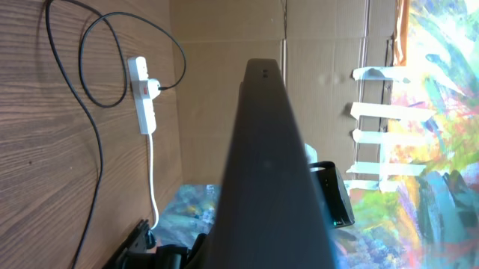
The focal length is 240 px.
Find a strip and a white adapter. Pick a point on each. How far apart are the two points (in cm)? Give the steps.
Strip: pixel (388, 111), depth ~ 99.6 cm
White adapter: pixel (145, 85), depth ~ 62.0 cm
Offset in the image plane ~ 85.3 cm
Depth offset = 99.6 - 62.0 = 37.6 cm
Distance = sqrt(offset in the image plane**2 + depth offset**2) = sqrt(85.3**2 + 37.6**2) = 93.2 cm
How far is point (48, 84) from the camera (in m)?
0.365
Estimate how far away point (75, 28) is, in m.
0.426
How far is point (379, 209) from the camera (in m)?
1.095
